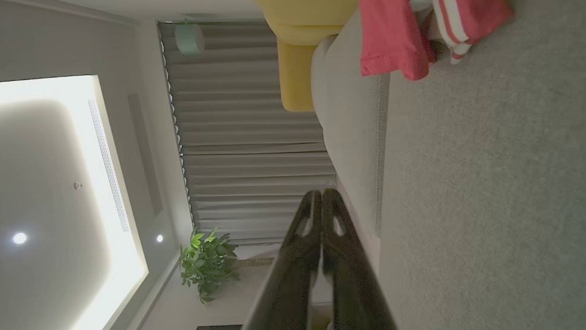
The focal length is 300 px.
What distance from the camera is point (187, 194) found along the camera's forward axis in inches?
159.65

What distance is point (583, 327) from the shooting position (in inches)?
4.03

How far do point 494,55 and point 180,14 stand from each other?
345.6 cm

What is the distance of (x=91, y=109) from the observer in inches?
104.13

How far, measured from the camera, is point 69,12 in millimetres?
2428

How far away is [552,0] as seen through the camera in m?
0.116

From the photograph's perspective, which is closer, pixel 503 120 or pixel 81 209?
pixel 503 120

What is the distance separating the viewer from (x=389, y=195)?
36.1 cm

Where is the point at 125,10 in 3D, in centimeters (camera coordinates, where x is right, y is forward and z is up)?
(-148.6, 276.1, 137.4)

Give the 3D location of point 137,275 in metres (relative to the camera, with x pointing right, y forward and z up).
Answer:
(-1.620, 3.166, -1.153)

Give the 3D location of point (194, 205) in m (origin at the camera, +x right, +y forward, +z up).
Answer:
(-1.341, 4.174, -0.563)

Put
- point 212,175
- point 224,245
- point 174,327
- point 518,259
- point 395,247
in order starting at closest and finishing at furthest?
point 518,259, point 395,247, point 174,327, point 224,245, point 212,175

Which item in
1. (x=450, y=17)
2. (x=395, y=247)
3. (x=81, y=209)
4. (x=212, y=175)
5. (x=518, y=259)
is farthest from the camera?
(x=212, y=175)

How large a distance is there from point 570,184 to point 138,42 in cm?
406.3

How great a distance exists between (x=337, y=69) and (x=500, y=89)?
2.565 ft

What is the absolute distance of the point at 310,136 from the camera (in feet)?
12.470

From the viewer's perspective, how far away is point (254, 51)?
3.519 metres

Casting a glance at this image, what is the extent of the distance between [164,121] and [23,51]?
1.682m

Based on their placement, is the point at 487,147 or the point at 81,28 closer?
the point at 487,147

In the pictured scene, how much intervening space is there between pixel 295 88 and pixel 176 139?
6.004 feet

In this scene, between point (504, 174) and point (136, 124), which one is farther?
point (136, 124)

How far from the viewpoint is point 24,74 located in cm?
211.6

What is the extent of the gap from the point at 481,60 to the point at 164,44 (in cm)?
395.1
